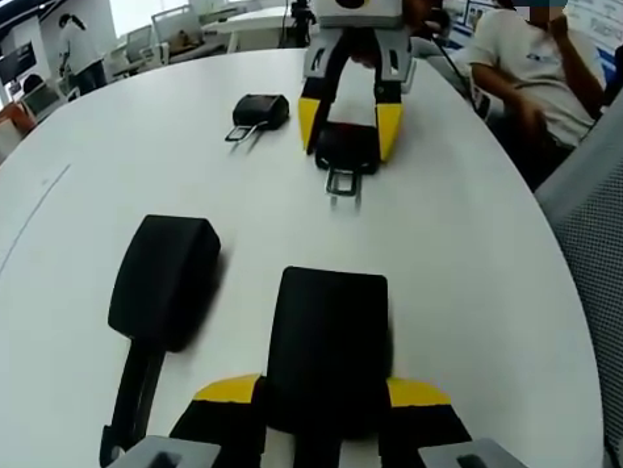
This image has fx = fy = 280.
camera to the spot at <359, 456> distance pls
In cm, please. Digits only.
9.2
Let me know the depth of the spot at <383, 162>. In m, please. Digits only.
0.232
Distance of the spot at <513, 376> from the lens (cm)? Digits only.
11.0
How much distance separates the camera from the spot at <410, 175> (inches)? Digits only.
8.7
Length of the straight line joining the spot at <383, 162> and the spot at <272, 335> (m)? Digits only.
0.180
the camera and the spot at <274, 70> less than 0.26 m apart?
no
